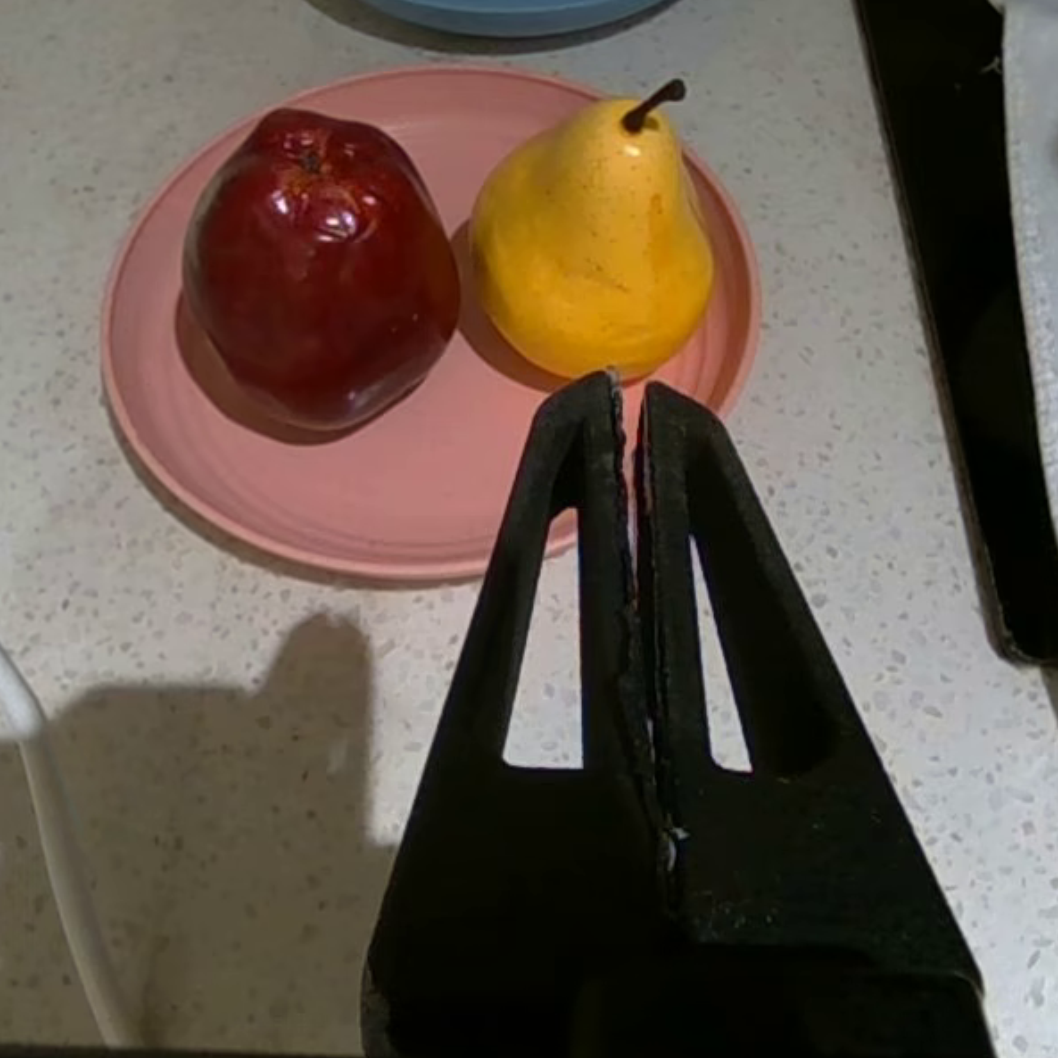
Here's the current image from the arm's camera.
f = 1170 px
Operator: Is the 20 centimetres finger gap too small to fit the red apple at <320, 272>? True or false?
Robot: false
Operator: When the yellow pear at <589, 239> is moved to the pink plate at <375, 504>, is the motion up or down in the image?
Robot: down
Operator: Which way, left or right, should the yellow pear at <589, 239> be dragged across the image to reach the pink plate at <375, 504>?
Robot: left
